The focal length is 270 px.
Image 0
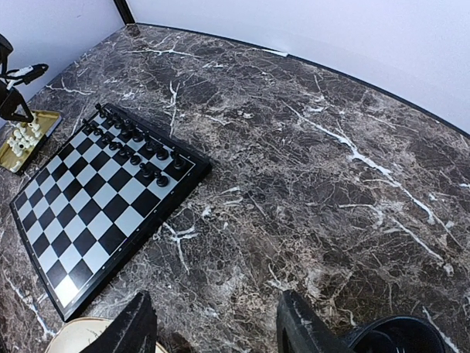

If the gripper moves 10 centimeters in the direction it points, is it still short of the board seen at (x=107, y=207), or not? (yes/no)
yes
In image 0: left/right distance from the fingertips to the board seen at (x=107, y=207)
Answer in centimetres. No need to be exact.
Compared with the fingertips, the board seen at (x=107, y=207) sits off to the side by 15 centimeters left.
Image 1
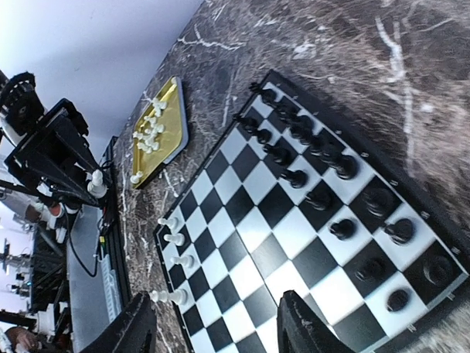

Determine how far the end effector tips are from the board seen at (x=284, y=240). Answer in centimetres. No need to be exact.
Distance from the claw tips to the board seen at (x=284, y=240) is estimated at 13 centimeters.
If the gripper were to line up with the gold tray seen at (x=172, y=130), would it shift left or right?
With the gripper as reference, the gold tray seen at (x=172, y=130) sits to the left.
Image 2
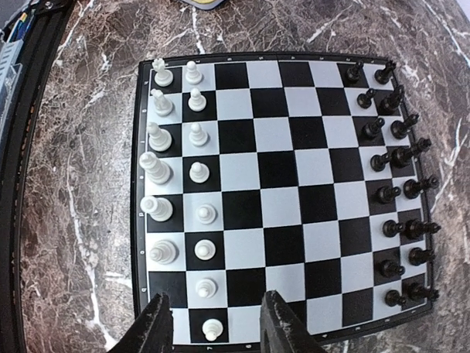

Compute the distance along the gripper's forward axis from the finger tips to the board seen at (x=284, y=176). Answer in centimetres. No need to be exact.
In the gripper's forward direction, the gap from the tips to the board seen at (x=284, y=176) measures 13 centimeters.
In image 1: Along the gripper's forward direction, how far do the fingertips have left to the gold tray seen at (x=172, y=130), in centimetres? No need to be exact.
Along the gripper's pointing direction, the gold tray seen at (x=172, y=130) lies ahead of the fingertips by 38 centimeters.
